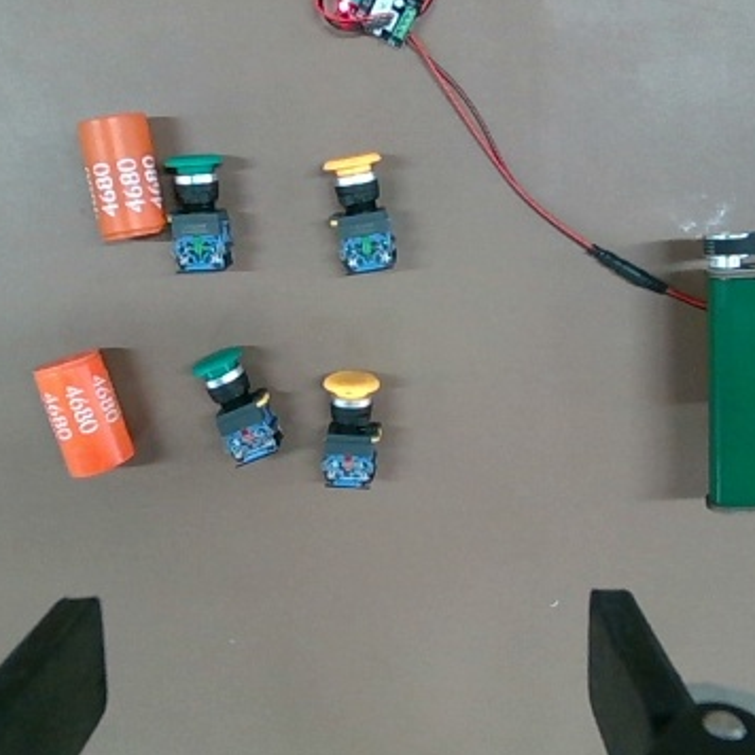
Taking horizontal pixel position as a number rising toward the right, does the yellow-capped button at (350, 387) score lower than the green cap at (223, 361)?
no

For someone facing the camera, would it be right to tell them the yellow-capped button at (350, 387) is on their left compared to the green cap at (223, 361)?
yes

